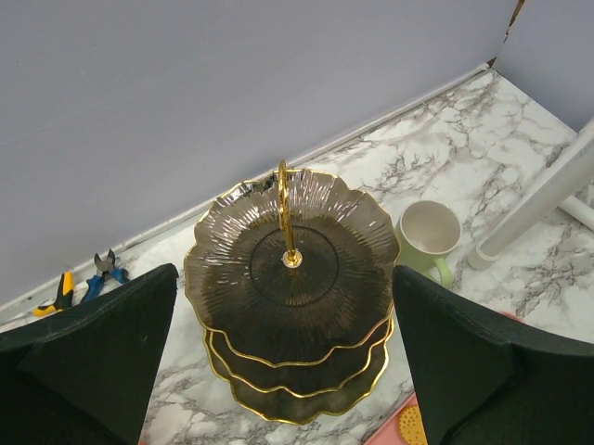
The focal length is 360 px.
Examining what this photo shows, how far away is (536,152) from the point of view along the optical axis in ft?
2.146

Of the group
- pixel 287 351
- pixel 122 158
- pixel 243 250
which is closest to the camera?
pixel 287 351

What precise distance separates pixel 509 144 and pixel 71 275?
2.549ft

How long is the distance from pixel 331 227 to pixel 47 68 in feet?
1.024

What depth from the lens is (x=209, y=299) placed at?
27.3 centimetres

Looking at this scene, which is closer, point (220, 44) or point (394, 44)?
point (220, 44)

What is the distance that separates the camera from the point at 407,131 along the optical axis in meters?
0.683

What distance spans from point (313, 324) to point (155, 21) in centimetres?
33.7

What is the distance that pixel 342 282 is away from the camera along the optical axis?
0.944ft

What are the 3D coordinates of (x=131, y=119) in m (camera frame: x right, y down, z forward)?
(-0.203, -0.130, 0.434)

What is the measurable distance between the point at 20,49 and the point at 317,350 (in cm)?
36.6

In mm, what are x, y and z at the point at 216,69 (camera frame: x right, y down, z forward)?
(-103, -195, 447)

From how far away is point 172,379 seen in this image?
484 mm

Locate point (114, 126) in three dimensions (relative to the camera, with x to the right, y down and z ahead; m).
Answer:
(-0.221, -0.120, 0.429)

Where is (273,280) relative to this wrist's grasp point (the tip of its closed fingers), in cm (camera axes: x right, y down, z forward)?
(-1.4, 2.3, 13.8)

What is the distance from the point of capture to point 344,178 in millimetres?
635

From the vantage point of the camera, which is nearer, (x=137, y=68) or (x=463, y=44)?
(x=137, y=68)

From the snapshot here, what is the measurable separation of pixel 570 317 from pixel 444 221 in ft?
0.771

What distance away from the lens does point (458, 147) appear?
0.663 metres

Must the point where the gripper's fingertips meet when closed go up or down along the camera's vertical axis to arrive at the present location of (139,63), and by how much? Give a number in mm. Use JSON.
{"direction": "up", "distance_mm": 196}

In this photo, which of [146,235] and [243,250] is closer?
[243,250]

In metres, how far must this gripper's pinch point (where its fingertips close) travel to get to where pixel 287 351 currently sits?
0.125

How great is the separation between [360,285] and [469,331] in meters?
0.203

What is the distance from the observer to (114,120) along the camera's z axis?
42.3 centimetres

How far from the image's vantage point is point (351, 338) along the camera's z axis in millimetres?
257

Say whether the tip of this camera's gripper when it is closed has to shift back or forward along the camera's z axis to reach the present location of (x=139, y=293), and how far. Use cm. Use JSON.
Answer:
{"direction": "back", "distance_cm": 3.4}

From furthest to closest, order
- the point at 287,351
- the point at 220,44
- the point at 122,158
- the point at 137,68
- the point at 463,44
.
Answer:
the point at 463,44, the point at 122,158, the point at 220,44, the point at 137,68, the point at 287,351
